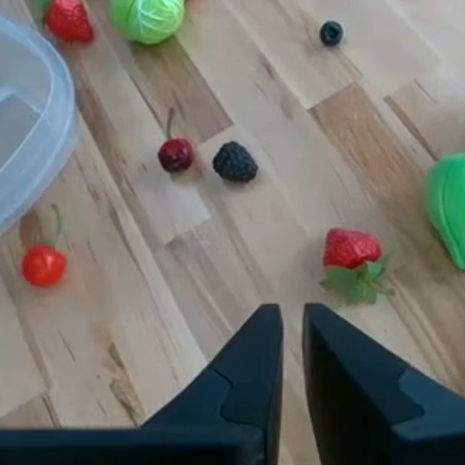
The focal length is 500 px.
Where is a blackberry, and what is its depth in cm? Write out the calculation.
Position in the image: (235, 161)
Opposite edges: (221, 148), (249, 182)
Size in pixels = √((249 − 221)² + (182 − 148)²) = 44 px
Physical size ≈ 2.7 cm
Distance from the camera = focal length × physical size ÷ size in pixels = 500 × 2.7 ÷ 44 = 30.7 cm
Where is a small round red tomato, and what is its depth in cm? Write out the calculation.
Position in the image: (43, 263)
Opposite edges: (22, 264), (66, 264)
Size in pixels = 66 − 22 = 44 px
Physical size ≈ 2.6 cm
Distance from the camera = focal length × physical size ÷ size in pixels = 500 × 2.6 ÷ 44 = 29.5 cm
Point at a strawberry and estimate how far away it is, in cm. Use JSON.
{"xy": [352, 250], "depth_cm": 26.1}
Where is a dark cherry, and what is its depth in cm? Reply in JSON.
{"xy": [175, 155], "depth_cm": 31.3}
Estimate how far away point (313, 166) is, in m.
0.310
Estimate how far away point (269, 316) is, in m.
0.098
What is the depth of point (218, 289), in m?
0.295
